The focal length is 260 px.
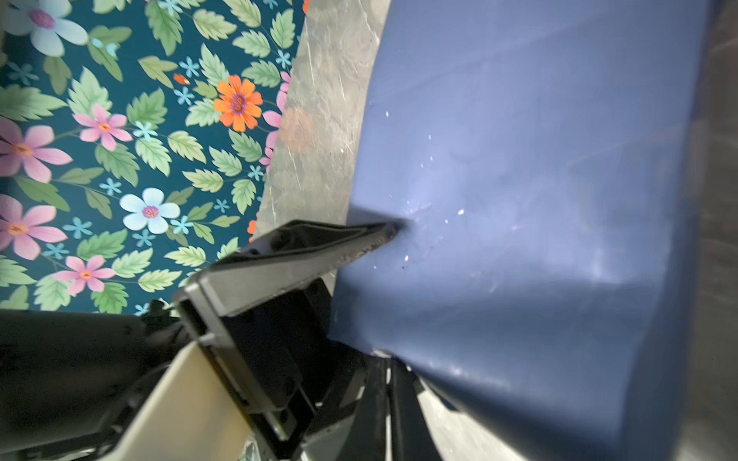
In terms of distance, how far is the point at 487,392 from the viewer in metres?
0.08

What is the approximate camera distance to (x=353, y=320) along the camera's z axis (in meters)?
0.13

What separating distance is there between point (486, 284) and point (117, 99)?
677 millimetres

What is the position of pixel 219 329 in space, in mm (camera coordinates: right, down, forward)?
(-74, 45, 114)

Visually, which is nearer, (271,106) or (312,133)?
(312,133)

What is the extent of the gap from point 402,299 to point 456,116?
0.07 m

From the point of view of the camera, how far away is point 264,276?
0.11 m

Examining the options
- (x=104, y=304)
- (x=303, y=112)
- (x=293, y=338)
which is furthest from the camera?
(x=104, y=304)

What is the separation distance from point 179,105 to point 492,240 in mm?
659

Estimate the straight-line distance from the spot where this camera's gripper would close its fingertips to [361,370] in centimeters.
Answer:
6.4

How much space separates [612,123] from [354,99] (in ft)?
1.00

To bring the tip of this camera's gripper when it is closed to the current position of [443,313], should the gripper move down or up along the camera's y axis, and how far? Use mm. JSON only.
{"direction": "up", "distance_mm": 20}

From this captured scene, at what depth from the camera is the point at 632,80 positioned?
0.06 m

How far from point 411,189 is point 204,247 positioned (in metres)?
0.66

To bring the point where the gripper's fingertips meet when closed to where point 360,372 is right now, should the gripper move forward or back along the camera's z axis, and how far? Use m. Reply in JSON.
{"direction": "forward", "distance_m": 0.054}

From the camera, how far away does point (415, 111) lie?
11.9 cm

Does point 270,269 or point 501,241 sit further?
point 270,269

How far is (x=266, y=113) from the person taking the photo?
60.6 cm

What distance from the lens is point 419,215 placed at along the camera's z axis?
0.360 feet

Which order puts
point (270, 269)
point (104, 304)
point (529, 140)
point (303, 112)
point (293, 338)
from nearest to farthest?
point (529, 140)
point (270, 269)
point (293, 338)
point (303, 112)
point (104, 304)

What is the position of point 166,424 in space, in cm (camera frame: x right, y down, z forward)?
(-7.8, 6.7, 9.1)

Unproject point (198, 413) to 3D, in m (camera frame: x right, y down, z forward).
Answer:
(-0.076, 0.072, 0.104)

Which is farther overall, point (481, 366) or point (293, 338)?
point (293, 338)

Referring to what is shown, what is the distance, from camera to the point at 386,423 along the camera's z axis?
0.225 feet

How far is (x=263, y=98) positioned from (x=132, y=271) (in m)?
0.44

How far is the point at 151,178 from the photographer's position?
0.52 meters

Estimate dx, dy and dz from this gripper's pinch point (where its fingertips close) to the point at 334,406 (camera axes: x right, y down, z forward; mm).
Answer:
(-26, 39, 40)
